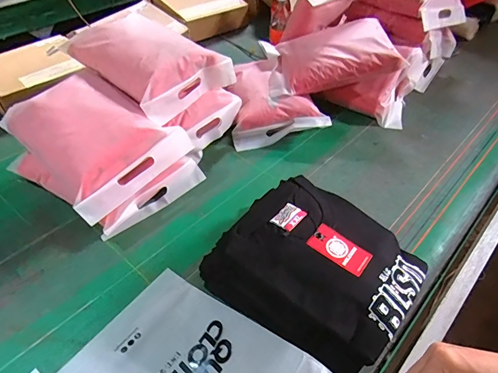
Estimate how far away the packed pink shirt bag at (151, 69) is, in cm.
81.8
